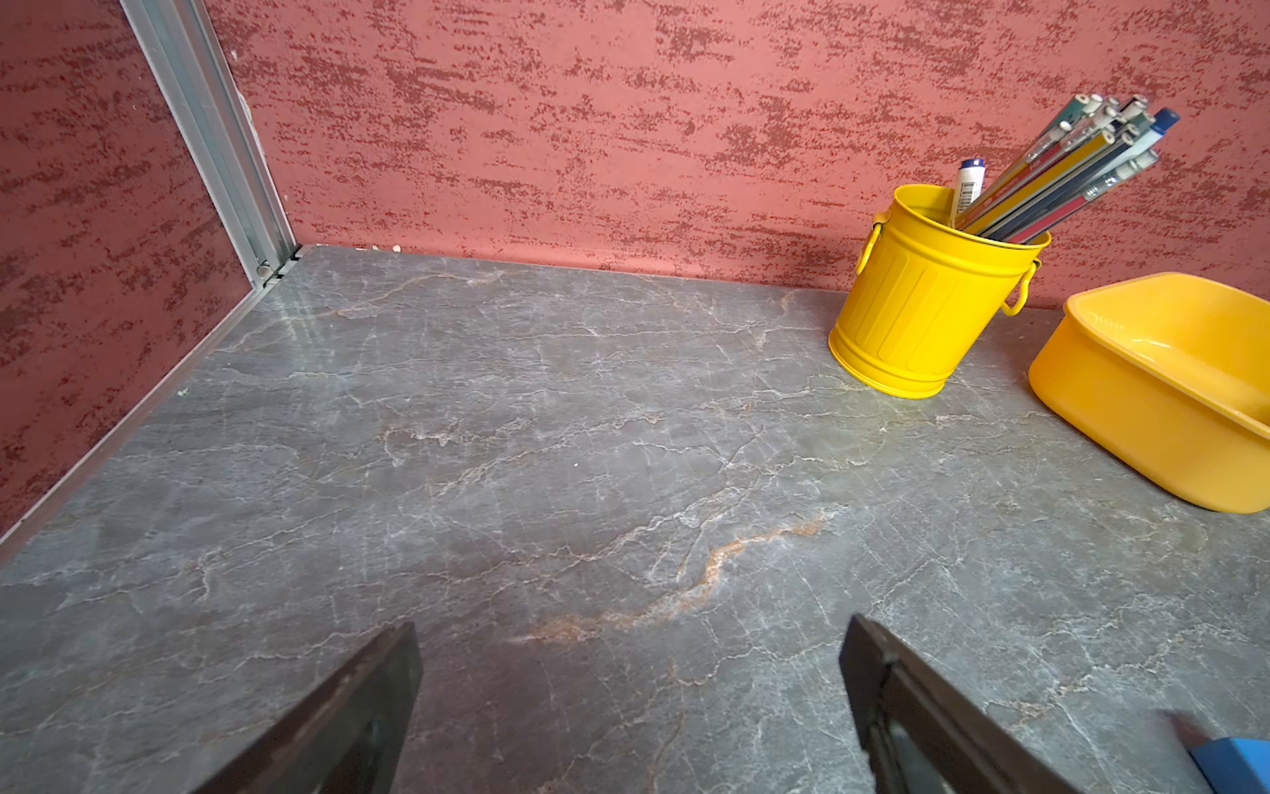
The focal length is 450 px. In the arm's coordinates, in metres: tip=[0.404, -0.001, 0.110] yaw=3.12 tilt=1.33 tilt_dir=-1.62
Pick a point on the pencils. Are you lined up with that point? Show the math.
Pencils: pixel (1059, 173)
Spot straight below the gripper: (596, 770)
Offset right in the picture ~ 0.212 m
Offset up in the picture ~ 0.201 m
Picture right, in the arm's axes = (cos(yaw), sin(yaw)) = (cos(3.12), sin(3.12)) = (-1.000, 0.022)
Picture up, in the arm's axes = (-sin(yaw), cos(yaw)) = (-0.022, -1.000)
Move = offset right * picture right + offset up * picture up = 0.212 * (-1.000, 0.022) + 0.201 * (-0.022, -1.000) = (-0.216, -0.196) m
New position = tip + move = (0.404, -0.001) + (-0.216, -0.196) = (0.188, -0.197) m
Distance to move = sqrt((-0.216)**2 + (-0.196)**2) = 0.292 m
Lined up (within 0.02 m)? 0.292 >= 0.02, so no
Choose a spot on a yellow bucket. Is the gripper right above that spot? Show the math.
Yellow bucket: pixel (913, 309)
Spot straight below the gripper: (596, 770)
Offset right in the picture ~ 0.197 m
Offset up in the picture ~ 0.224 m
Picture right, in the arm's axes = (cos(yaw), sin(yaw)) = (cos(3.12), sin(3.12)) = (-1.000, 0.022)
Picture up, in the arm's axes = (-sin(yaw), cos(yaw)) = (-0.022, -1.000)
Move = offset right * picture right + offset up * picture up = 0.197 * (-1.000, 0.022) + 0.224 * (-0.022, -1.000) = (-0.202, -0.220) m
New position = tip + move = (0.404, -0.001) + (-0.202, -0.220) = (0.202, -0.221) m
Distance to move = sqrt((-0.202)**2 + (-0.220)**2) = 0.299 m
Lined up (within 0.02 m)? 0.299 >= 0.02, so no
